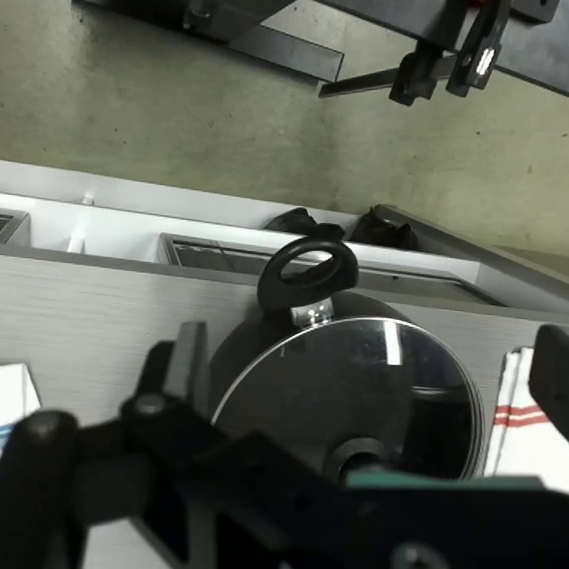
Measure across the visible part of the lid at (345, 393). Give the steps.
Physical size ≈ 13.5 cm
Opposite edges: (344, 319), (348, 471)
Size in pixels = √((348 - 344)² + (471 - 319)²) = 152 px
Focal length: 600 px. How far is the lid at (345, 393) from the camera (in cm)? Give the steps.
Distance = focal length × physical size / size in pixels = 600 × 13.5 / 152 = 53.3 cm
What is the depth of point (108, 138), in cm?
150.8
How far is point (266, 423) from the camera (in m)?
0.532
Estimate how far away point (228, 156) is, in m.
1.583
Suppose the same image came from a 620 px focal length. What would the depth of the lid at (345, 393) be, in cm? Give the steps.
Distance = focal length × physical size / size in pixels = 620 × 13.5 / 152 = 55.1 cm
